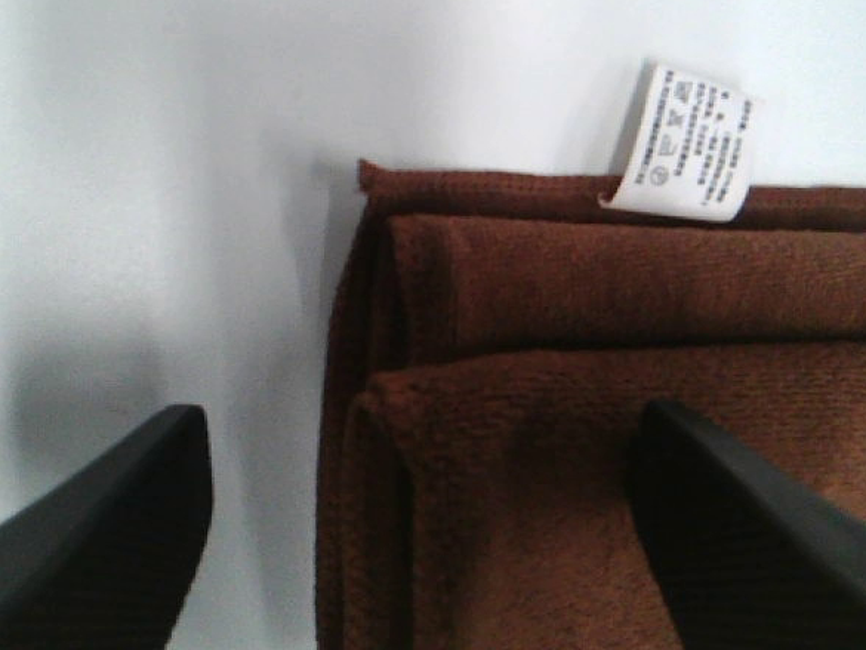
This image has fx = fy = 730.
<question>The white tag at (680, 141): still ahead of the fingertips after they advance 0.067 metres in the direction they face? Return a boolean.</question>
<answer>false</answer>
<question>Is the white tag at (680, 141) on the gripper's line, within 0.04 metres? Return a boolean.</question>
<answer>false</answer>
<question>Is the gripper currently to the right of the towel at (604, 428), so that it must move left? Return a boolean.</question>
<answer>false</answer>
